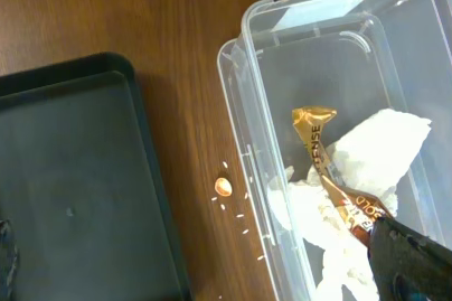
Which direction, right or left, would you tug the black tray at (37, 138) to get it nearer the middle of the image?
Right.
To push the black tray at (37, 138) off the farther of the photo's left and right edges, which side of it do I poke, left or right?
Left.
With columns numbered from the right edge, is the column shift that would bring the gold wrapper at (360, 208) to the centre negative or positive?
Positive.
